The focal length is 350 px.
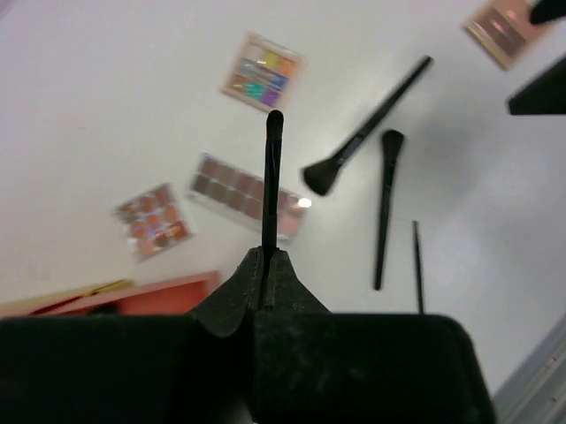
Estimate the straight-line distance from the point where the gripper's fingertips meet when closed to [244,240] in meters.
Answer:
0.24

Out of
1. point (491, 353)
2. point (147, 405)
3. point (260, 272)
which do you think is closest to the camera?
point (147, 405)

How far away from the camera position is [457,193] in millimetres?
374

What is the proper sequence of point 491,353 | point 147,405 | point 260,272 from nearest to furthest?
point 147,405 < point 260,272 < point 491,353

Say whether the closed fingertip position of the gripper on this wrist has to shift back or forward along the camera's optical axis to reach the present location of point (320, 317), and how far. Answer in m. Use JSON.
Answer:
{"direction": "back", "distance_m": 0.115}

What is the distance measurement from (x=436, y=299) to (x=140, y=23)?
451mm

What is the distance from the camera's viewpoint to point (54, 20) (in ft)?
1.29

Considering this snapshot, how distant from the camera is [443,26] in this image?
0.38 m

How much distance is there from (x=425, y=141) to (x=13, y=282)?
490 mm

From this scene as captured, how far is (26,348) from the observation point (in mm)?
32

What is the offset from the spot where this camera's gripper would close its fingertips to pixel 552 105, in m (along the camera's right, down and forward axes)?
(0.158, -0.080, 0.046)

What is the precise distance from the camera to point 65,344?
0.107 feet

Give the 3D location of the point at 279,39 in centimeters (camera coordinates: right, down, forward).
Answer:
(-0.8, -19.2, 38.1)

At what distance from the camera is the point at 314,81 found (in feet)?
1.25

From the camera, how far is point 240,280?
0.10 meters

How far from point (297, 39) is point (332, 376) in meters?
0.41

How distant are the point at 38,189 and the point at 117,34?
0.652ft

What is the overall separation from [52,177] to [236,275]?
0.38 m

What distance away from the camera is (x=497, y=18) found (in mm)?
369

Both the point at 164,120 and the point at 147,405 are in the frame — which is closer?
the point at 147,405

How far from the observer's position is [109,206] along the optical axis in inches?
15.29

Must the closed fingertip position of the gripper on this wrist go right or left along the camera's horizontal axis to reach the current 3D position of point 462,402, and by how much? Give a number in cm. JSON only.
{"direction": "right", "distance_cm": 2.2}

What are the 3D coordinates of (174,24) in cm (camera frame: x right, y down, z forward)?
(-12.6, -21.2, 38.6)

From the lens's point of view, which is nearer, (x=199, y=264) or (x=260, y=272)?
(x=260, y=272)

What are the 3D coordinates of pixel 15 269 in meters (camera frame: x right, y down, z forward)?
(-0.310, 0.066, 0.393)

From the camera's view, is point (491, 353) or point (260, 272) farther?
point (491, 353)

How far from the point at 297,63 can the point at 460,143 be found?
19.8cm
